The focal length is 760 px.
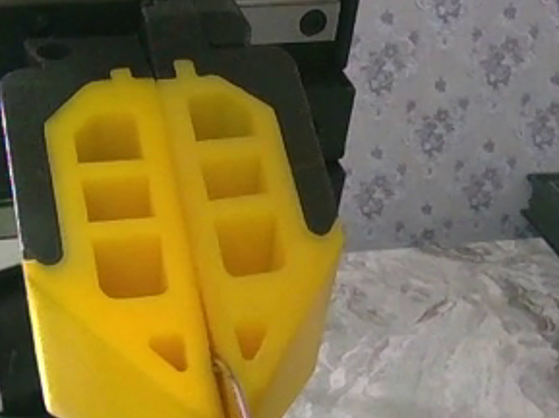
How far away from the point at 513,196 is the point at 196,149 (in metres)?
0.74

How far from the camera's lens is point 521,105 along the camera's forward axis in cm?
77.4

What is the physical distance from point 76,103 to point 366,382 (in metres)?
0.47

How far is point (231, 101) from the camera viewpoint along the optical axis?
132 millimetres

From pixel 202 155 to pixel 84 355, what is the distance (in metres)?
0.04

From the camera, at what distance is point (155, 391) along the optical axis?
105 millimetres

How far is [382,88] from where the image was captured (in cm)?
74.0

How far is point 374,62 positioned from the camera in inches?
28.69

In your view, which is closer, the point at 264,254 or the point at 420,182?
the point at 264,254

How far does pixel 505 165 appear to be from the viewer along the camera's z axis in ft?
2.62

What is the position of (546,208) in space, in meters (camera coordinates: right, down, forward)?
(0.265, 0.001, 0.775)

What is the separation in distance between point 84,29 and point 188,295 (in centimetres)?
6.2

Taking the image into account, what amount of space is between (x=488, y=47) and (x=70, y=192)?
26.86 inches

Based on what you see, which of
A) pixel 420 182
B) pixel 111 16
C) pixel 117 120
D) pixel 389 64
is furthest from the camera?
pixel 420 182

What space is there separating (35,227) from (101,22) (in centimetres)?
5.1

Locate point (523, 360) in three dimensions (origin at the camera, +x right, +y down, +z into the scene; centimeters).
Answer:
(18.7, 11.7, 58.1)

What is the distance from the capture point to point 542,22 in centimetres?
74.2

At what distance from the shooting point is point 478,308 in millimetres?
648

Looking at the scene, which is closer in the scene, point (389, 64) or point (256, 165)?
point (256, 165)

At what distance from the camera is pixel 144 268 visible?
0.12m

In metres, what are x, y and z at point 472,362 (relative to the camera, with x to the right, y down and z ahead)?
(0.148, 0.118, 0.579)

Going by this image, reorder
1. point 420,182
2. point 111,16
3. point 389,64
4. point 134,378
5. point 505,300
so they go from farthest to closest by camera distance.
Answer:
point 420,182
point 389,64
point 505,300
point 111,16
point 134,378

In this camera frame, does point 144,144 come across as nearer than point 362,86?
Yes
